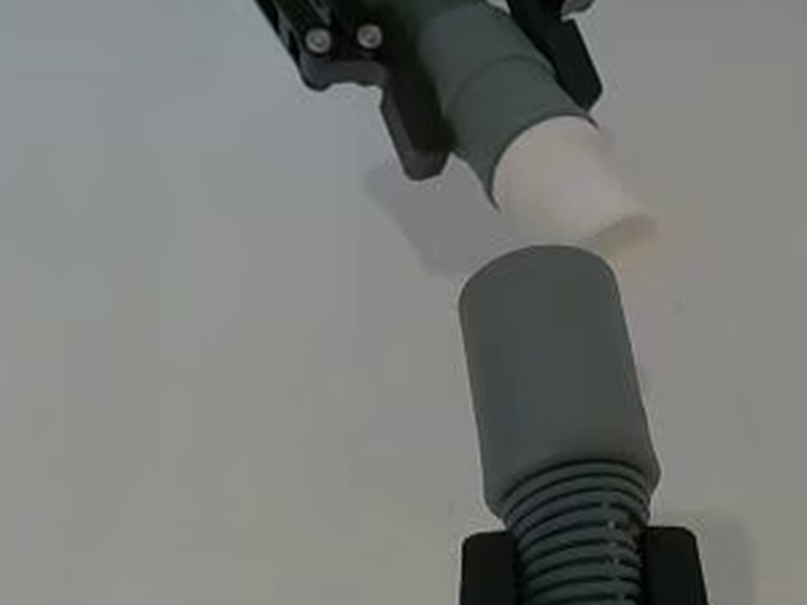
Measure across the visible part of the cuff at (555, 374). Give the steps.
Real size ≈ 2.8 cm
Endpoints: (470, 390), (632, 361)
Apparent size = √((632 − 470)² + (390 − 361)²) = 165 px
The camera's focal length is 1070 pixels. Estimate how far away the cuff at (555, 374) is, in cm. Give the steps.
Distance from the camera = focal length × real size ÷ apparent size = 1070 × 2.8 ÷ 165 = 18.2 cm
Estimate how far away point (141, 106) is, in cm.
42.6
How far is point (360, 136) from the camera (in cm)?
41.7
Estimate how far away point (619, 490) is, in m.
0.168
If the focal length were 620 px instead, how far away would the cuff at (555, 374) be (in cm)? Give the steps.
Distance from the camera = focal length × real size ÷ apparent size = 620 × 2.8 ÷ 165 = 10.5 cm
